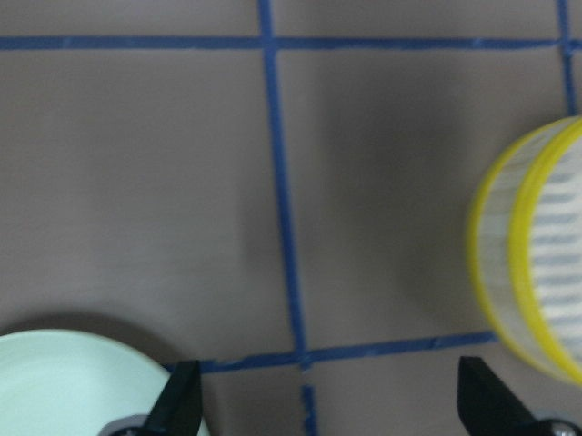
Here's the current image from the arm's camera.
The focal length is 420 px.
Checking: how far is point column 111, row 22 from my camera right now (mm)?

Maybe 299 mm.

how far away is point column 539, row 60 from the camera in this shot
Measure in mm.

The camera is 343 mm from point column 539, row 60.

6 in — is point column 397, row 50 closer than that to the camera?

No

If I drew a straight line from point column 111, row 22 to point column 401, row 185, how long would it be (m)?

I'd say 0.243 m.

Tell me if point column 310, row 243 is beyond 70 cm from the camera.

No

